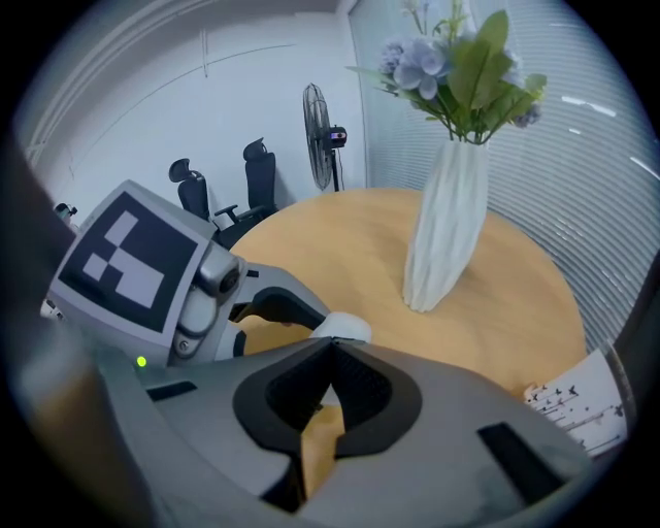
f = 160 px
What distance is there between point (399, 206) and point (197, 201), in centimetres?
158.0
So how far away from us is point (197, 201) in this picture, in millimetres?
1082
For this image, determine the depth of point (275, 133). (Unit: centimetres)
122.4
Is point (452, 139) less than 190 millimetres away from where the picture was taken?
Yes
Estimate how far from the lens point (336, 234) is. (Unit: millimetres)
406
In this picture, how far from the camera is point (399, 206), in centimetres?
53.0
